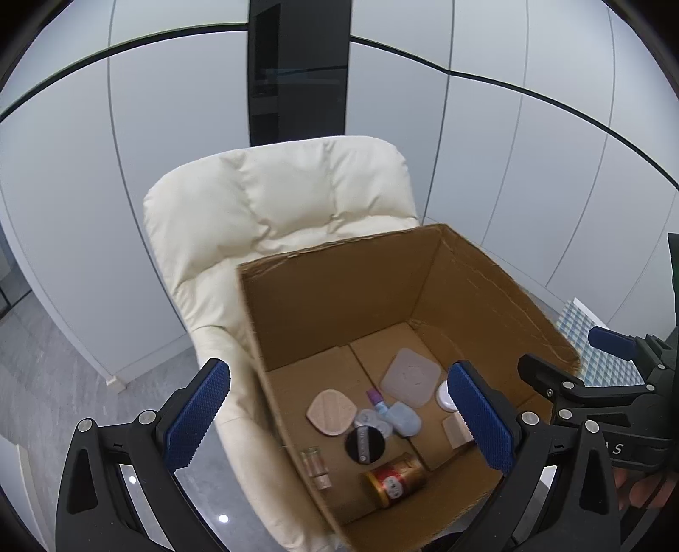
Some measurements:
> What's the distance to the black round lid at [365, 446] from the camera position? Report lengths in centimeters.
29.5 centimeters
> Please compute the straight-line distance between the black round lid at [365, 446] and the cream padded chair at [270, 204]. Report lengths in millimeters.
400 millimeters
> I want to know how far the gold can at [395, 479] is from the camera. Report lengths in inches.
9.4 inches
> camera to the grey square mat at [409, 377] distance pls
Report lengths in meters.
0.374 meters
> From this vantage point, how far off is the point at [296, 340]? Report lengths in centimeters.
36.9 centimeters
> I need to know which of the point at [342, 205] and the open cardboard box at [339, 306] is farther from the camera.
the point at [342, 205]
